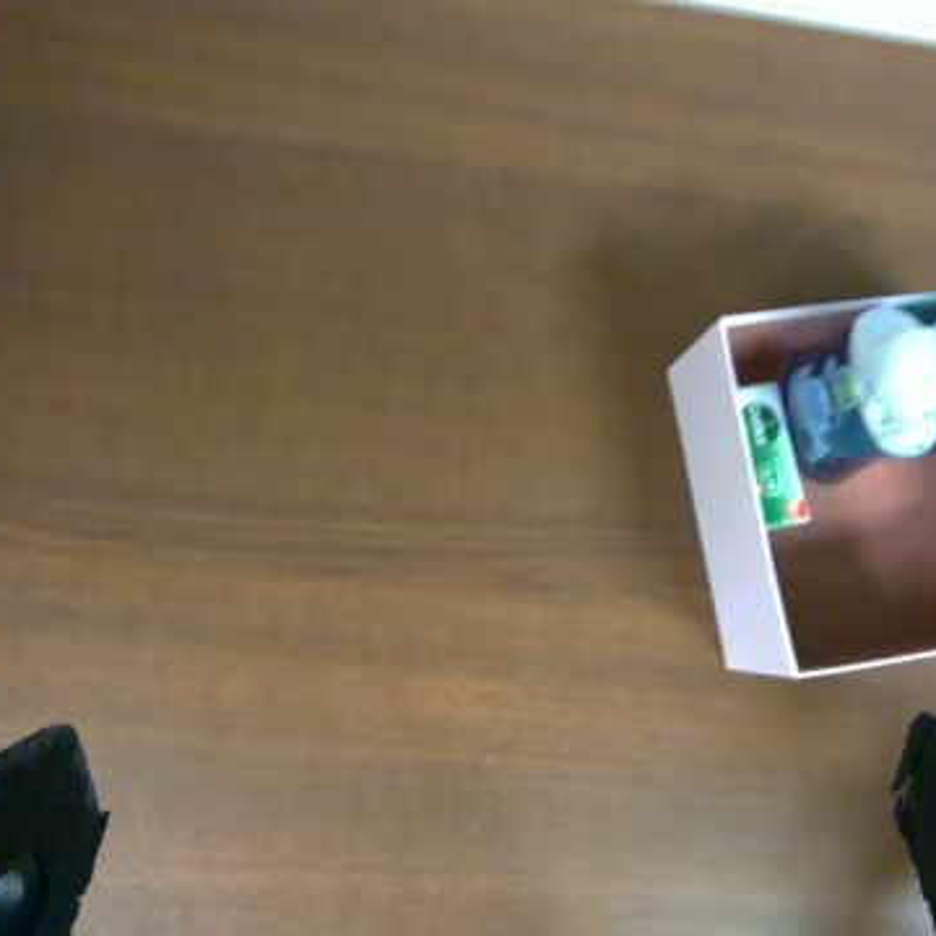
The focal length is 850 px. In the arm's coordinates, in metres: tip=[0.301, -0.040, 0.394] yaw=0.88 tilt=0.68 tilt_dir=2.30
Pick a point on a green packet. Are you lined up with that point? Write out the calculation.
Green packet: at (781, 495)
Where the gripper would land, going straight down: (424, 679)
Offset right in the image ≈ 0.208 m
Offset up in the image ≈ 0.108 m
Image right, in the arm's axes = (cos(yaw), sin(yaw)) = (cos(0.88), sin(0.88)) = (0.637, 0.771)
Image up, in the arm's axes = (-sin(yaw), cos(yaw)) = (-0.771, 0.637)
Move = offset right × image right + offset up × image up = 0.208 × (0.637, 0.771) + 0.108 × (-0.771, 0.637) = (0.049, 0.229) m
New position = tip + move = (0.301, -0.040) + (0.049, 0.229) = (0.350, 0.189) m
Length of the move = √(0.049² + 0.229²) = 0.234 m
Lined up (within 0.02 m)? 0.234 ≥ 0.02, so no
